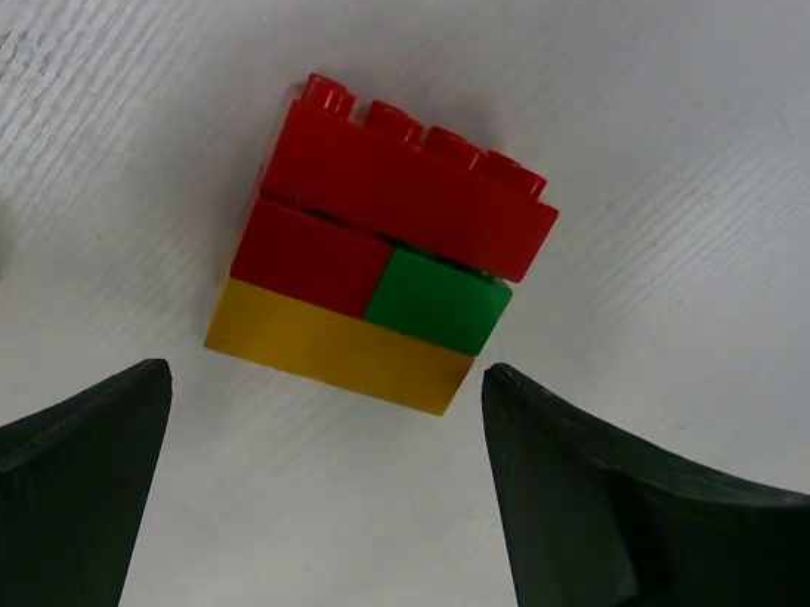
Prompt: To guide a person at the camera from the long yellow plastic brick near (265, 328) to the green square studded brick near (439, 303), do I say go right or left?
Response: right

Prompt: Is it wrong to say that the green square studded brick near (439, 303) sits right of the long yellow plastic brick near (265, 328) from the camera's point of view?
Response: no

